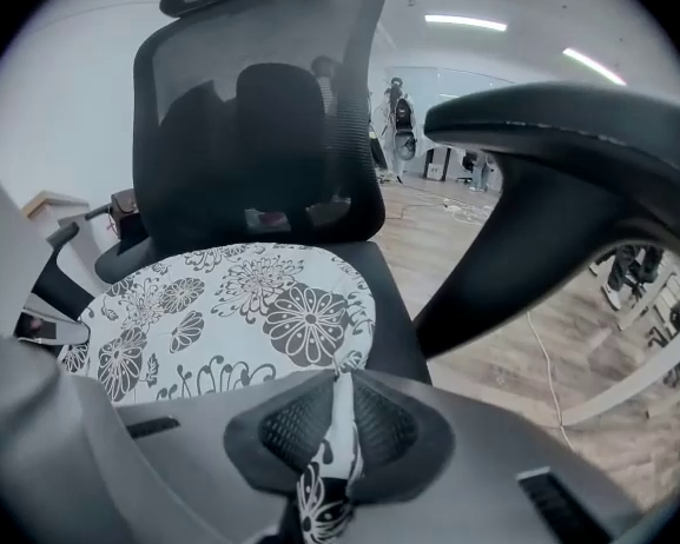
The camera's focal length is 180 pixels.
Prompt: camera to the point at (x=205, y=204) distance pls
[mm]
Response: 247 mm

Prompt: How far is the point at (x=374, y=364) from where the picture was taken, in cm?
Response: 13.3 cm

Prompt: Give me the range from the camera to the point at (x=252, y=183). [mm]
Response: 234 mm

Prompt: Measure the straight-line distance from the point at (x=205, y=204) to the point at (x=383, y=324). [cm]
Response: 32.3 cm

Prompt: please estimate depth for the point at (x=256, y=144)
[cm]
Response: 20.8 cm

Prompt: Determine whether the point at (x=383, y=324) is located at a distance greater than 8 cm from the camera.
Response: yes

